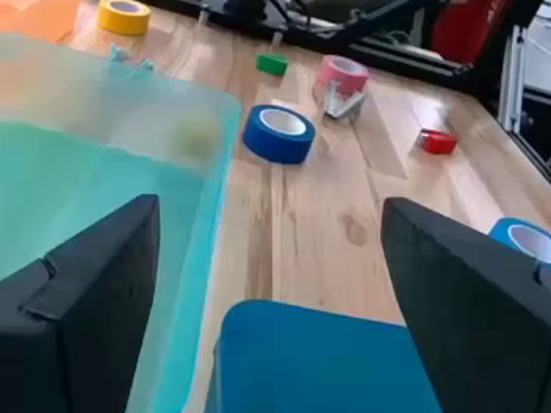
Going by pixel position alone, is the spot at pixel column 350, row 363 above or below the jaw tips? In the image, the spot at pixel column 350, row 363 is below the jaw tips.
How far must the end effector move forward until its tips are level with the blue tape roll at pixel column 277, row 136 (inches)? Something like 11.5 in.
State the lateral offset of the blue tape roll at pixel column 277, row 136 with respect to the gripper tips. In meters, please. It comes to 0.030 m right.
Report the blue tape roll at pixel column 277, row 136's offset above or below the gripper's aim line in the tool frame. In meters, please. You'd move 0.082 m down.
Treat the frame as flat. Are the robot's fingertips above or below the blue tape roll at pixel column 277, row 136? The robot's fingertips appear below the blue tape roll at pixel column 277, row 136 in the frame.
